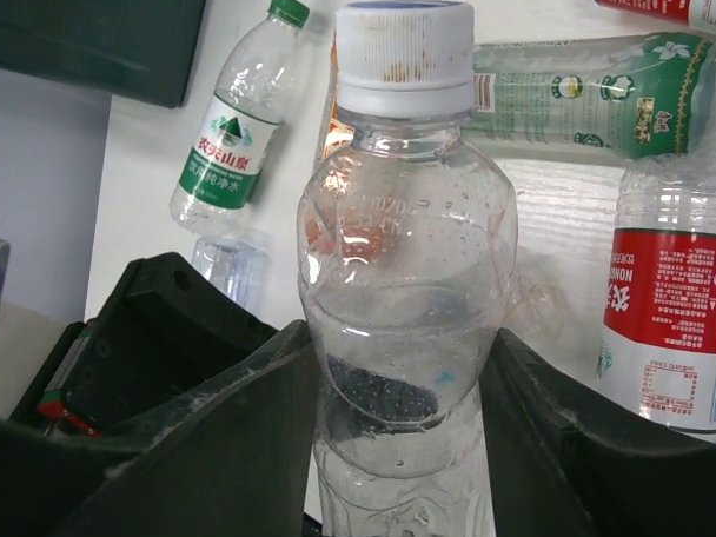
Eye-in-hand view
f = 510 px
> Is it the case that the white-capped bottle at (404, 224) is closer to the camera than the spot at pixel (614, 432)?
nope
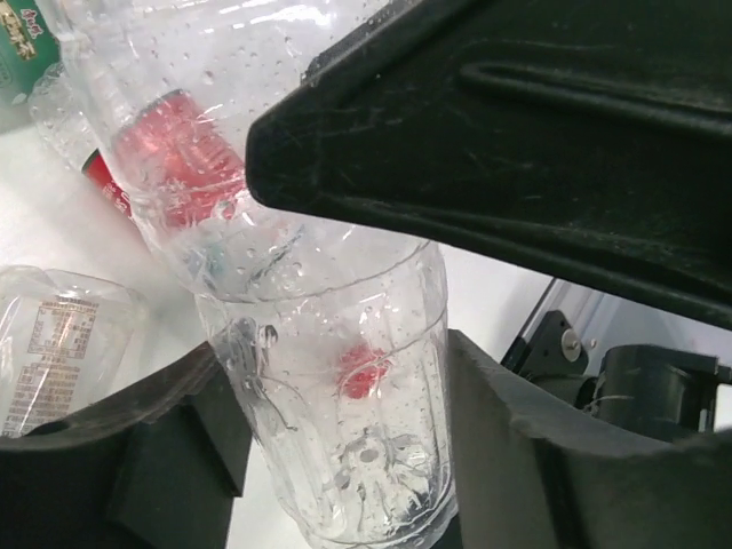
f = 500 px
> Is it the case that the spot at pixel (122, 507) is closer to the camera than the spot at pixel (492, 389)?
yep
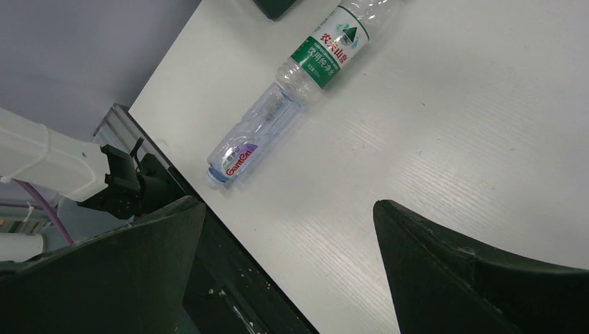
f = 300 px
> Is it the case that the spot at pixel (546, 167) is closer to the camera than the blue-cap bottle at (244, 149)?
yep
